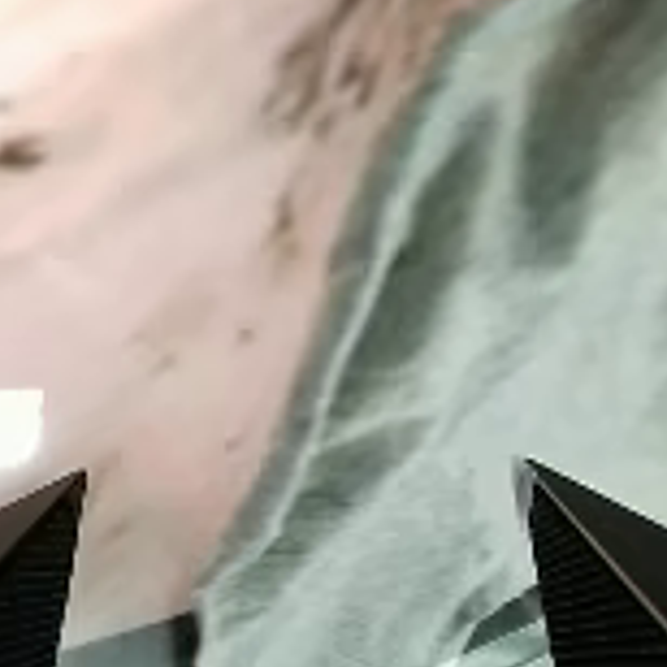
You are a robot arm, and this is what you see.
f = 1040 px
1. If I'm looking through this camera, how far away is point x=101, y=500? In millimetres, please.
roughly 267 mm
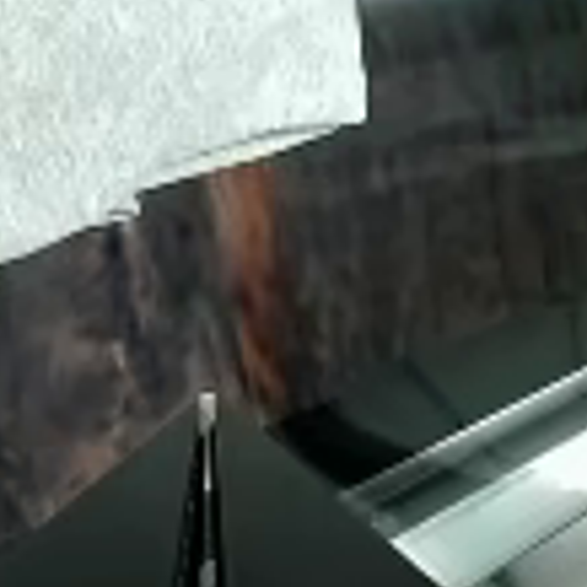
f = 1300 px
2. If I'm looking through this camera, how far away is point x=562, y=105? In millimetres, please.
roughly 716 mm
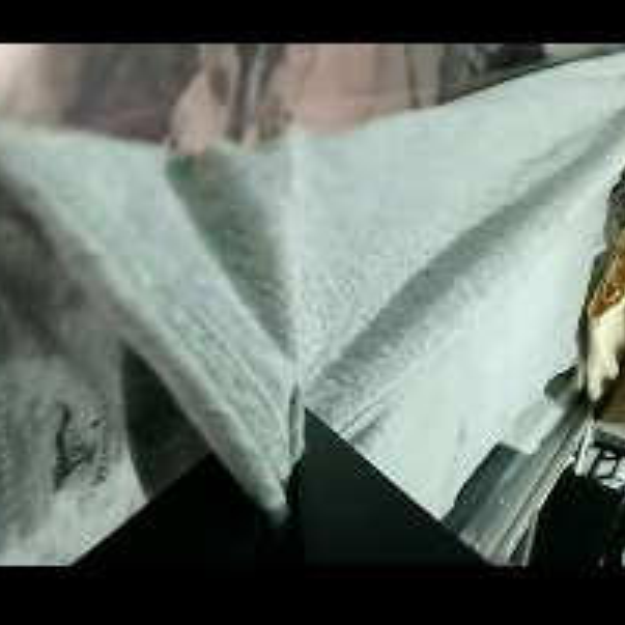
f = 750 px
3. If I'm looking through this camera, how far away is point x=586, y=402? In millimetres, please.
roughly 978 mm
